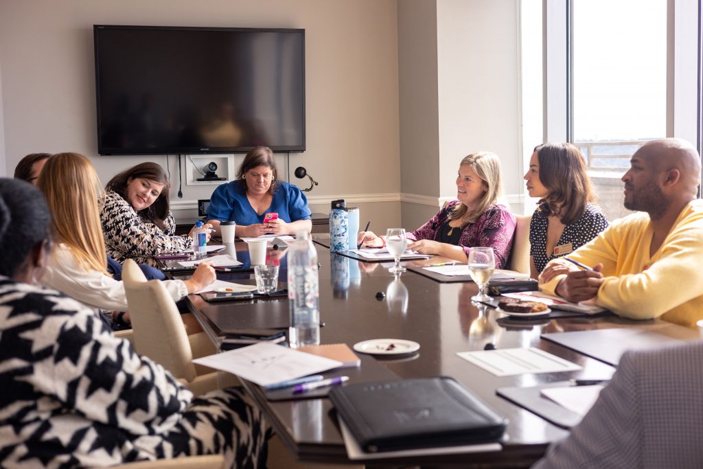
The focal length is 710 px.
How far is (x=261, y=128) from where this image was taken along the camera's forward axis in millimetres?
5492

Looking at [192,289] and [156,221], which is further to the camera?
[156,221]

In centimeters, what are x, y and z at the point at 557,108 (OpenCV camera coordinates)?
(138, -84, 475)

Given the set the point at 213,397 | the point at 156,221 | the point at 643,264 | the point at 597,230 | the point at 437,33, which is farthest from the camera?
the point at 437,33

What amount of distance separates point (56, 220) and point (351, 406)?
1503 millimetres

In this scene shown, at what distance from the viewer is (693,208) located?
80.0 inches

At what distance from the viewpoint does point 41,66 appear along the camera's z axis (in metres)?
5.12

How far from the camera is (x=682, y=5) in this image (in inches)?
138

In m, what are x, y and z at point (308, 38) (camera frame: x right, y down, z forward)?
(-0.34, -1.54, 5.60)

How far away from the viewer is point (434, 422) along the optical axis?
39.3 inches

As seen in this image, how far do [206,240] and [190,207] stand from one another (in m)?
2.16

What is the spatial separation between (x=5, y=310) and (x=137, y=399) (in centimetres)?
26

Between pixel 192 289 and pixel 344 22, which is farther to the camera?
pixel 344 22

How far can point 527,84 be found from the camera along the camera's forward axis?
4.98 metres

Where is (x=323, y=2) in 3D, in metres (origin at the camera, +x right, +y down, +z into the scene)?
(-0.22, -1.82, 5.59)

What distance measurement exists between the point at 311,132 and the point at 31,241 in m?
4.53

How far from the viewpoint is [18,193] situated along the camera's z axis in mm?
1213

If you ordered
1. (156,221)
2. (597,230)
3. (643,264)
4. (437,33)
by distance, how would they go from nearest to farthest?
(643,264) < (597,230) < (156,221) < (437,33)

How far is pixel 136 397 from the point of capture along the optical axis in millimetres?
1235

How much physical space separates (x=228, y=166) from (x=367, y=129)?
117 cm

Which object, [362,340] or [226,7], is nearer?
[362,340]

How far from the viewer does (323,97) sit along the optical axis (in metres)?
5.68

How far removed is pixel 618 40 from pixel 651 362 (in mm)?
3773
